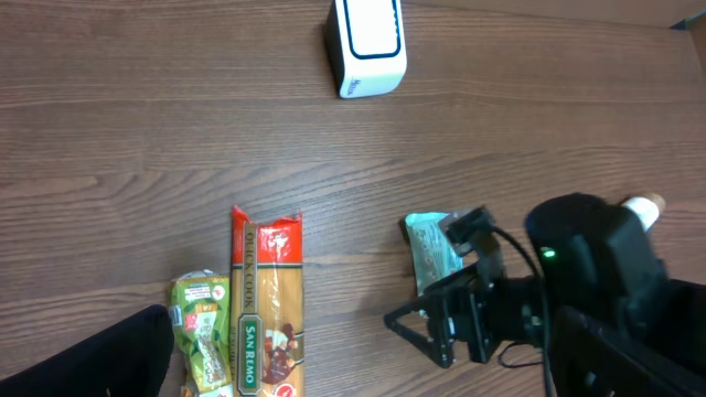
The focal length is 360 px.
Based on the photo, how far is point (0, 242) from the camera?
1.167 feet

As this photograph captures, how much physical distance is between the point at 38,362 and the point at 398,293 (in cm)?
38.8

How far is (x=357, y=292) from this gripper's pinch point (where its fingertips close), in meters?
0.368

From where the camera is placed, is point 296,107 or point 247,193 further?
point 296,107

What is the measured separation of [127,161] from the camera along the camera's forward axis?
15.92 inches

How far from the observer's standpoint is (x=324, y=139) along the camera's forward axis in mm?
481

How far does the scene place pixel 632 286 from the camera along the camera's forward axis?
232 mm

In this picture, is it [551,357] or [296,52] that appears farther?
[296,52]

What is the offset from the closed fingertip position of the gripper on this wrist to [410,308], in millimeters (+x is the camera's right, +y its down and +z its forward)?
(53, 67, 237)

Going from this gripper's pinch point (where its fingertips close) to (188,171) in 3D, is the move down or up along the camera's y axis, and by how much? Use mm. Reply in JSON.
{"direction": "up", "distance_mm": 67}

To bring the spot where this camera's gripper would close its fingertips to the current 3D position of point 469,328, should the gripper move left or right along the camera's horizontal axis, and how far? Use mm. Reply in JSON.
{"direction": "right", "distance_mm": 100}

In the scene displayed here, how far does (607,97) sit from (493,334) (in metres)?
0.588

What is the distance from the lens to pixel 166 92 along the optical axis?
432 mm

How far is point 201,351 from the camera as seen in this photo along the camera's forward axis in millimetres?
339

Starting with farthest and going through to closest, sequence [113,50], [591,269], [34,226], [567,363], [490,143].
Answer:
[490,143], [113,50], [34,226], [591,269], [567,363]

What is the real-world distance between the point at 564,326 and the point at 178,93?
46.9 cm

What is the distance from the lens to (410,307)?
0.332 m

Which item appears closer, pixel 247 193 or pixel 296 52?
pixel 247 193

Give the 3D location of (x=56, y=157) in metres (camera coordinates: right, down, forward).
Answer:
(-0.324, -0.046, 0.385)

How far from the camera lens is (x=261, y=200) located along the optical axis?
1.446 ft

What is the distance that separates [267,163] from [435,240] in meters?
0.239

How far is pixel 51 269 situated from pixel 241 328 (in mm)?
203

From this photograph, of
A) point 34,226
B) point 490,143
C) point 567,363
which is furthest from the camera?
point 490,143

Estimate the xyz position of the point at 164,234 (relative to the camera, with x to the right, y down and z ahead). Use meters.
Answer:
(-0.214, 0.039, 0.401)

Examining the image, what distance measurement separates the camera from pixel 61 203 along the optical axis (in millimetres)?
377

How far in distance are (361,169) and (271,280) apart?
192mm

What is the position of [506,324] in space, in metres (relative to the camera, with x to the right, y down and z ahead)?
(0.131, 0.108, 0.307)
